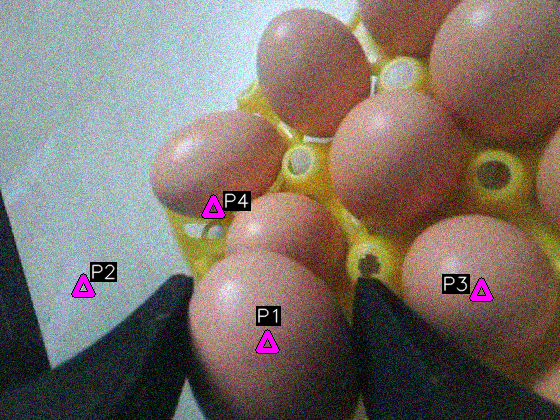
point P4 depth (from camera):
173 mm.
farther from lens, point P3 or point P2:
Point P2.
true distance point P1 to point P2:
227 mm.
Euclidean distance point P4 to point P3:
101 mm.
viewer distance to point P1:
93 mm.
